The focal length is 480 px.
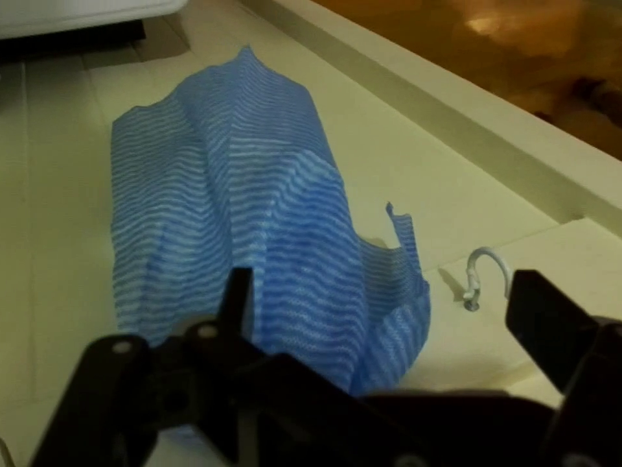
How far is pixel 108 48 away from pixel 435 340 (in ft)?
2.458

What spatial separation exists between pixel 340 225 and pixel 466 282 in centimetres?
13.2

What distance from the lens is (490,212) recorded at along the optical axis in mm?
443

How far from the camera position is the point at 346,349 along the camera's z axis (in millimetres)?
228

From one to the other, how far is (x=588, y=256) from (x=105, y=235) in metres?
0.390

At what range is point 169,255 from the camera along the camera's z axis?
285 mm

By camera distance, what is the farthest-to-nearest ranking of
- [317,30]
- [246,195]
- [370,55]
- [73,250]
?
[317,30] > [370,55] > [73,250] > [246,195]

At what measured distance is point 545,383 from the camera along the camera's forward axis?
30.5cm

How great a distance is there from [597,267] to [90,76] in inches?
26.98

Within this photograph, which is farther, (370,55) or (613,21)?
(613,21)

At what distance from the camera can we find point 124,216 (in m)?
0.300

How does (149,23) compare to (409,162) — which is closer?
(409,162)

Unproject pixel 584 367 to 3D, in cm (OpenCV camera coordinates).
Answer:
(5.4, 2.7, 9.8)

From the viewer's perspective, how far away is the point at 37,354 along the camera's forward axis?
305mm

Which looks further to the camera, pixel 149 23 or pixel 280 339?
pixel 149 23

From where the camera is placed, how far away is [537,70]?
6.426ft

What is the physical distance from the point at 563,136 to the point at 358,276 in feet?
1.091

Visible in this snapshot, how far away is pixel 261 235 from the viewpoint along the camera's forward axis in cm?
24.0

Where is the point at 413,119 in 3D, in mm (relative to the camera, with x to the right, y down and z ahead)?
(124, -139, 590)

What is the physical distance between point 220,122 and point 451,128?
0.320m

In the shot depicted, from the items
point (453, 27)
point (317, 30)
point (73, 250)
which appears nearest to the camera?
point (73, 250)

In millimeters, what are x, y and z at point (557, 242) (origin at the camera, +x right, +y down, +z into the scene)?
(192, 7, 382)

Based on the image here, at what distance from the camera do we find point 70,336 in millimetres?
317
